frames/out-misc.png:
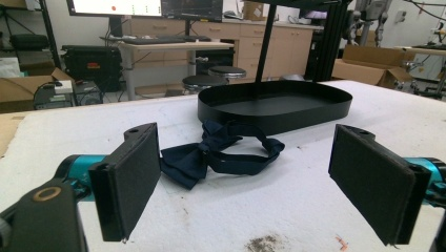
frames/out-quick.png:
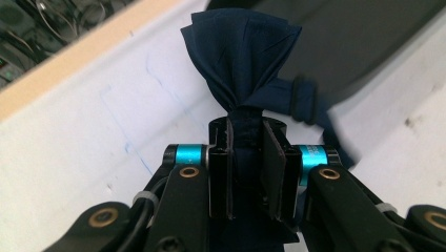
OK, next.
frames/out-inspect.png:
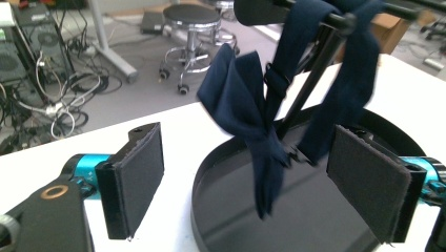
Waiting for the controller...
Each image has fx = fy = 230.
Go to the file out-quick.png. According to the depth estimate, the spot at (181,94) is 202mm from the camera.
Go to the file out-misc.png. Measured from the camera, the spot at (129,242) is 146mm away.
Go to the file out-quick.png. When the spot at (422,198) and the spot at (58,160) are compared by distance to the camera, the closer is the spot at (422,198).
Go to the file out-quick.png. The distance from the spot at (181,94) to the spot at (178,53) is 49mm.
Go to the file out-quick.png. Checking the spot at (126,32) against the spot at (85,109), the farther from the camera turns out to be the spot at (126,32).
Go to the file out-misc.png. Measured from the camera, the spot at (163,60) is 2527mm away.
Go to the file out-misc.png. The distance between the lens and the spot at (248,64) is 2843mm.
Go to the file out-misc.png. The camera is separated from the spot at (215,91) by 407mm.
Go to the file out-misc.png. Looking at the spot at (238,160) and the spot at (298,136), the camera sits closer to the spot at (238,160).
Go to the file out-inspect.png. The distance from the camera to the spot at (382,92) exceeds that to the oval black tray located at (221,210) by 212mm.
